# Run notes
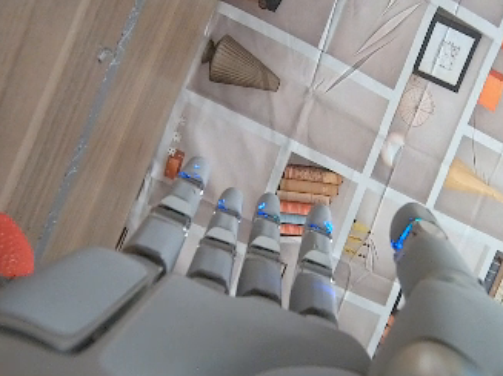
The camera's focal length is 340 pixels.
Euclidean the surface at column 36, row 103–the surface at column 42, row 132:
0.025 metres
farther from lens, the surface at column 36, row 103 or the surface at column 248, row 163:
the surface at column 248, row 163
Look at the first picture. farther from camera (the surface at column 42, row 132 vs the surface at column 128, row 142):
the surface at column 128, row 142
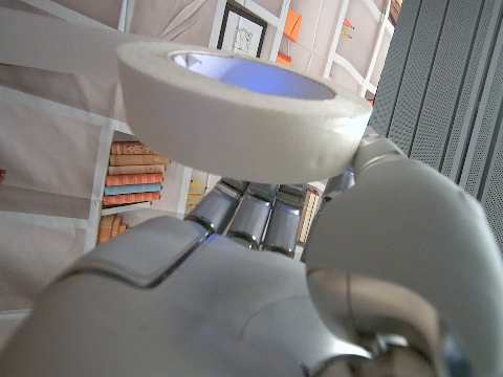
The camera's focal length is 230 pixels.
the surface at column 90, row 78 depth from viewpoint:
0.491 metres
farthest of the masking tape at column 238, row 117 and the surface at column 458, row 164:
the surface at column 458, row 164
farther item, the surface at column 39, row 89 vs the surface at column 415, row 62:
the surface at column 415, row 62
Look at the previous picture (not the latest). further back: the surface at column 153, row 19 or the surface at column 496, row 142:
the surface at column 496, row 142
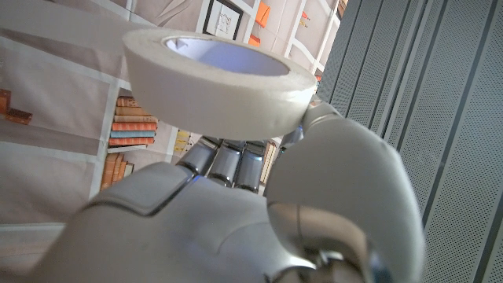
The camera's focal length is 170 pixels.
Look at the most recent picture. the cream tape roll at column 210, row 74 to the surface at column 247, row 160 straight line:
0.069 metres
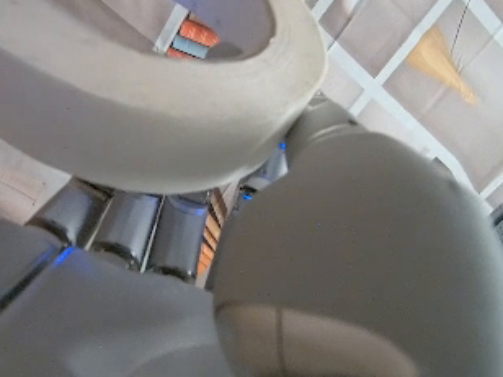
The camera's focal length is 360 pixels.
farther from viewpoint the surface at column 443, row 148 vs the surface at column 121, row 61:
the surface at column 443, row 148
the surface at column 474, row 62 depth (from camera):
0.611 metres
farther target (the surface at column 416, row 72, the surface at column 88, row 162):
the surface at column 416, row 72
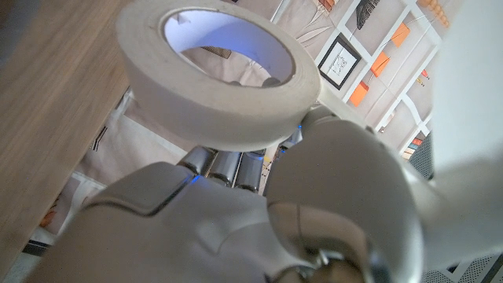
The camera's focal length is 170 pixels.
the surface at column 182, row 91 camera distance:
0.072 metres
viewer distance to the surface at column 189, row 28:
0.117 metres
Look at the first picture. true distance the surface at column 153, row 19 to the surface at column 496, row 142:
0.625 metres
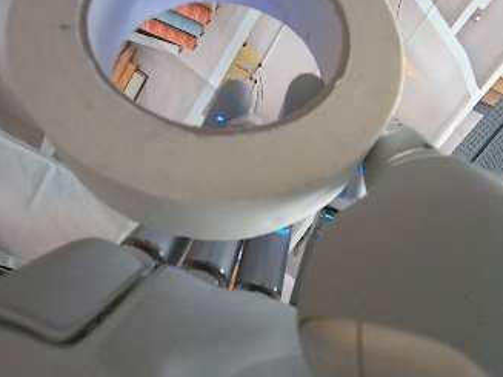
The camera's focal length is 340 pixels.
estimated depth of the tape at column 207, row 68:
0.530 metres
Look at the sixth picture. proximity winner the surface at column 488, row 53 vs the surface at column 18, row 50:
the surface at column 18, row 50
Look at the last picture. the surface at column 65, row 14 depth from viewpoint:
0.097 metres
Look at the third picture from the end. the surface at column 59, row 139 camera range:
0.071 metres
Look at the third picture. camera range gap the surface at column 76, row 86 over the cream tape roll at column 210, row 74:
0.333 metres
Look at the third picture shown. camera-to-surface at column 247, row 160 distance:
0.128 metres
